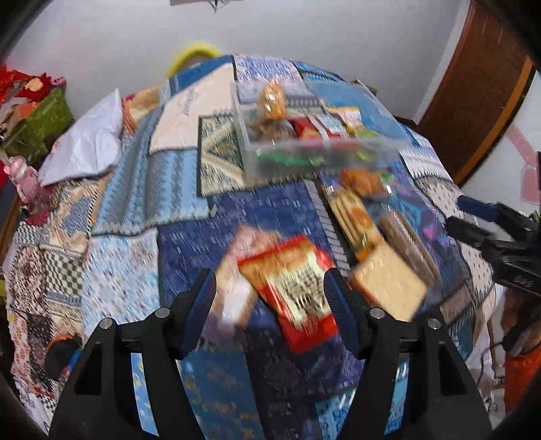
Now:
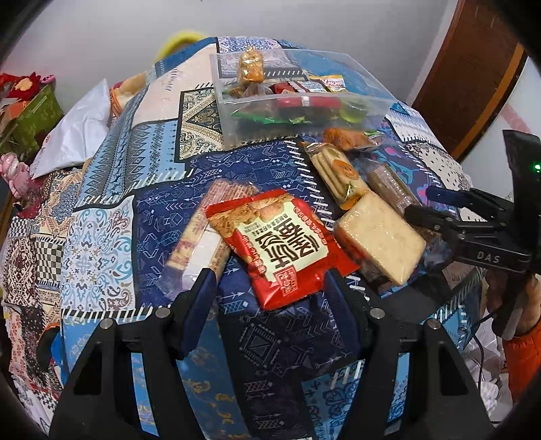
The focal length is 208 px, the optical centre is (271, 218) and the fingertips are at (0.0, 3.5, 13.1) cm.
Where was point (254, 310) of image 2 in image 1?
[278, 346]
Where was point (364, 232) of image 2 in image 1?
[375, 282]
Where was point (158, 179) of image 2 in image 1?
[182, 216]
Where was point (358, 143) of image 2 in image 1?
[374, 191]
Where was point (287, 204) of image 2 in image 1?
[310, 255]
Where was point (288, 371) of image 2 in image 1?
[305, 395]
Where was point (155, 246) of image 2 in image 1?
[182, 284]
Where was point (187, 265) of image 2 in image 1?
[222, 312]
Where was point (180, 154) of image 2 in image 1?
[201, 189]
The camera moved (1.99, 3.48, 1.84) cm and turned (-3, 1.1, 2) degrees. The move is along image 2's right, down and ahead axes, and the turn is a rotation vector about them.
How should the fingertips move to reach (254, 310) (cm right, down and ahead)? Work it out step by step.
Match in image 1: (278, 346)
Lens distortion: too large to triangulate
Estimated depth ≈ 14.7 cm
Right of the camera ≈ -1.3 cm
Down from the camera ≈ 6.9 cm
Offset = (right, down, depth) - fingertips = (-1.3, 6.9, 14.7) - (0.0, 3.5, 13.1) = (-1.3, 3.4, 1.6) cm
Between the fingers? no
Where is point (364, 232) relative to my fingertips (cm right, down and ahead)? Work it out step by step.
Match in image 1: (375, 282)
Lens distortion: too large to triangulate
Estimated depth ≈ 15.0 cm
Right of the camera ≈ 7.3 cm
Down from the camera ≈ 1.1 cm
Offset = (right, down, depth) - fingertips = (7.3, 1.1, 15.0) - (0.0, 3.5, 13.1) = (7.3, -2.4, 1.9) cm
Between the fingers? no
